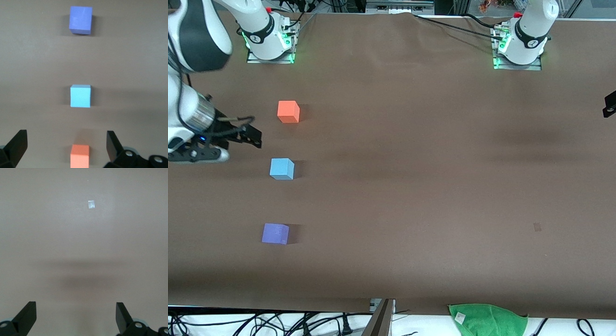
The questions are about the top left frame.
- Quick check: fingertips to the purple block near 80,20, along the approach axis, how far? Give it in cm. Reply in plain English.
- To be level with the purple block near 80,20, the gripper must still advance 23.7 cm.
- Quick one: depth of the orange block near 80,155? Give it in cm. Reply in plain English.
- Relative to the camera, the orange block near 80,155 sits at a depth of 44.3 cm.
- find the forward offset of the blue block near 80,96 from the fingertips along the approach axis
Give it in cm. Reply in plain English.
- Moving straight along its axis, the tool tip reaches the level of the blue block near 80,96 after 23.7 cm.
- Are you pointing at the blue block near 80,96 closely enough that the miss is under 5 cm? Yes or no?
- yes
- How far across, left or right, is the purple block near 80,20 from the jaws? Give it in cm. Reply in plain English.
- Measured left/right from the fingertips, the purple block near 80,20 sits 2.4 cm to the right.
- Determine the left-right offset of the orange block near 80,155 from the fingertips. Give it in cm. Reply in plain English.
- Lining my fingers up with the orange block near 80,155 takes a sideways move of 2.4 cm to the right.
